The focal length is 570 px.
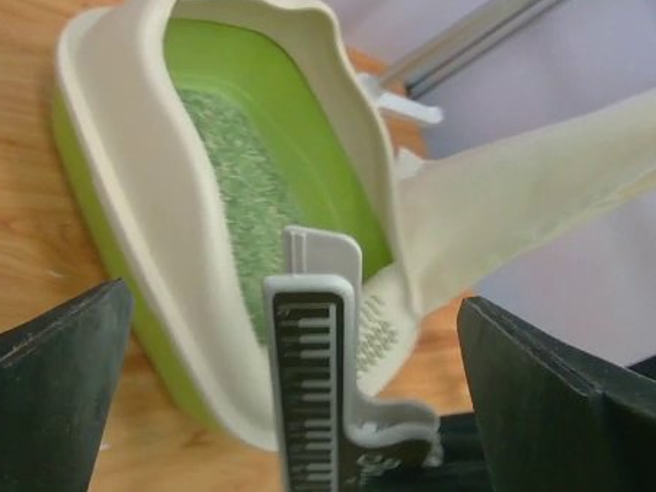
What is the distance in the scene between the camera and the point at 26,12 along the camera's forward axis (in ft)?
1.531

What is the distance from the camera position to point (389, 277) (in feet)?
1.776

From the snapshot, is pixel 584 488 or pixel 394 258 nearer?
pixel 584 488

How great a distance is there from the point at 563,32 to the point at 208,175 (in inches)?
27.31

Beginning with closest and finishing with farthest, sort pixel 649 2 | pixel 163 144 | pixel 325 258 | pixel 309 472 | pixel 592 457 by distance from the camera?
1. pixel 592 457
2. pixel 325 258
3. pixel 309 472
4. pixel 163 144
5. pixel 649 2

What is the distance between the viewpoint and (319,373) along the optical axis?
0.134 m

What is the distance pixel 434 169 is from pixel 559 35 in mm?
424

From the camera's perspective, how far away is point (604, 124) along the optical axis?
45.3 cm

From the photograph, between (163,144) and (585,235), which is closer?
(163,144)

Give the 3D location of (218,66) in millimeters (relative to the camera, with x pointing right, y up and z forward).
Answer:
(-108, 178, 553)

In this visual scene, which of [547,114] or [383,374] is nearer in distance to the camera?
[383,374]

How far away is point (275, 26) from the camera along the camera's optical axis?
520 mm

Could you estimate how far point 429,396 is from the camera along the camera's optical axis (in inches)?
26.40

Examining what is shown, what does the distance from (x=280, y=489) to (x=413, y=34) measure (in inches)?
26.77

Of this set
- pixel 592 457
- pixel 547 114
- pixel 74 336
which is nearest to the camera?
pixel 592 457

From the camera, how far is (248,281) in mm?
512

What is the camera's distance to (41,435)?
0.097 metres

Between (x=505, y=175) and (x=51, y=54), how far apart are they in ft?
1.337

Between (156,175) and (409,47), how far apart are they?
2.135 feet

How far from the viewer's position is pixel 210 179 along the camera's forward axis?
34.8cm

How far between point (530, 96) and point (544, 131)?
0.412m

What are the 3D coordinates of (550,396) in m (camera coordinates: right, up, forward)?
(0.037, -0.025, 0.096)

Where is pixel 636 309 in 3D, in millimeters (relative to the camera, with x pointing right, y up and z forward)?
(398, -82, 755)
